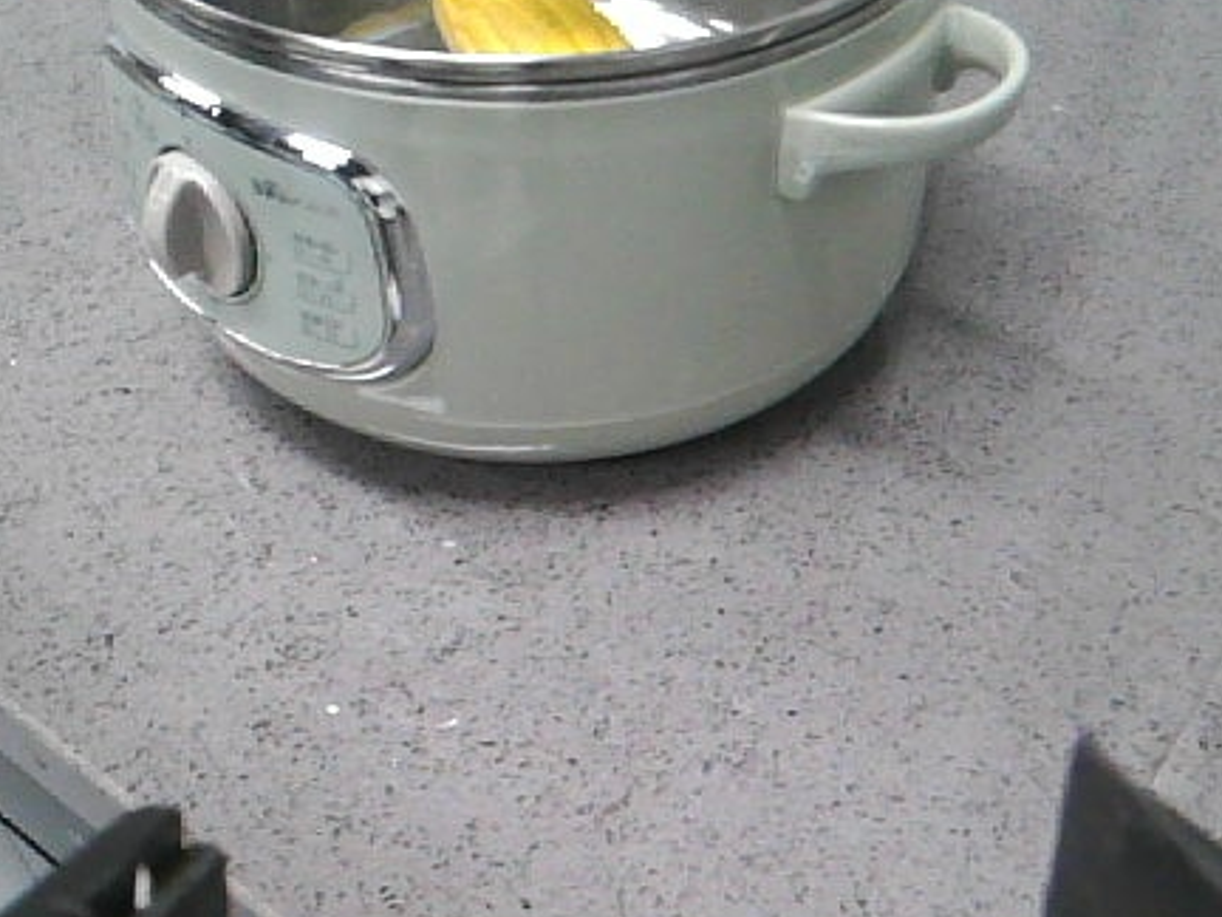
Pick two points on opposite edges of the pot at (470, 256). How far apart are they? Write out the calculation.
Actual size ~ 21.6 cm
Edges: (123, 164), (929, 164)
Size in pixels = 929 - 123 = 806 px
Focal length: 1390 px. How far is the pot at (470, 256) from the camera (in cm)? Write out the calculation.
Depth = focal length * actual size / size in pixels = 1390 * 21.6 / 806 = 37.3 cm
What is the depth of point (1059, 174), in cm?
53.1
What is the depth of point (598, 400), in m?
0.377
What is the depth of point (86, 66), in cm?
58.3
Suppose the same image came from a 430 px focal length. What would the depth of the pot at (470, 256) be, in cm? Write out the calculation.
Depth = focal length * actual size / size in pixels = 430 * 21.6 / 806 = 11.5 cm
